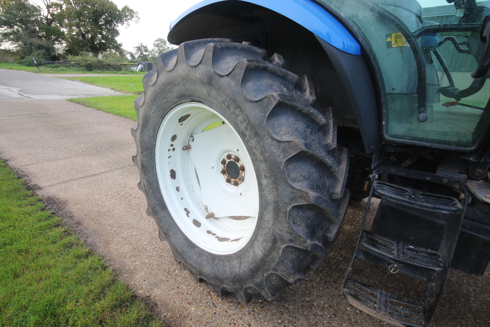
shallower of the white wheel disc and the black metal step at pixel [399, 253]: the black metal step
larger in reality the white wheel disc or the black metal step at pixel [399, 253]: the white wheel disc
